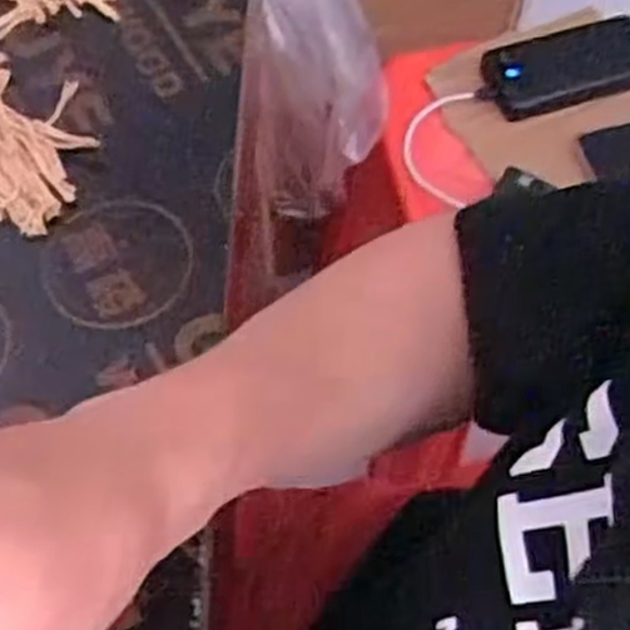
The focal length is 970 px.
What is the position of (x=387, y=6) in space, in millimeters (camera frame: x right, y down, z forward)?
(71, -300, 926)

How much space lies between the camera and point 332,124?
73.6 centimetres

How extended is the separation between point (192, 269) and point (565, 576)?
0.687 feet

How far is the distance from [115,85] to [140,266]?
0.333ft

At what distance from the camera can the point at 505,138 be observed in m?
0.87

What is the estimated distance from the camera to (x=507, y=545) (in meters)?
0.30

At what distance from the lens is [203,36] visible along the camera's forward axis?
47.9 cm

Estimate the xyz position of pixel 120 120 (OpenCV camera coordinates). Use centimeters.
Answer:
(-9.1, -9.1, 45.6)

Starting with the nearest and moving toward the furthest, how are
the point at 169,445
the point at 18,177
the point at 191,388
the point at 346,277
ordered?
1. the point at 169,445
2. the point at 191,388
3. the point at 346,277
4. the point at 18,177

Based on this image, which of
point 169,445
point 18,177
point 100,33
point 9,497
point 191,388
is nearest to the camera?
point 9,497

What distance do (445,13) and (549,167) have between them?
208 millimetres

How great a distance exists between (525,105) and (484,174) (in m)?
0.08

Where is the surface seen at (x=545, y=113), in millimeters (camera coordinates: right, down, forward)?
(213, -186, 876)

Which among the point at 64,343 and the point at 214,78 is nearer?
the point at 64,343

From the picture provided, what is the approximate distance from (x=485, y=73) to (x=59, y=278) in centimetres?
57.1

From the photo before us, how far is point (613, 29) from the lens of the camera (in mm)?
892

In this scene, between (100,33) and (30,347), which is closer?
(30,347)

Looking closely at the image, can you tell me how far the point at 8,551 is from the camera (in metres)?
0.21

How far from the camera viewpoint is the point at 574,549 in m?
0.28

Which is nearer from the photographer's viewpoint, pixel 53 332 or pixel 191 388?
pixel 191 388

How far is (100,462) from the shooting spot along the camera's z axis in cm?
24.6

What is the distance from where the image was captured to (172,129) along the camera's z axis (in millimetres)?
454

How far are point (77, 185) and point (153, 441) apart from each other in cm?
20.8
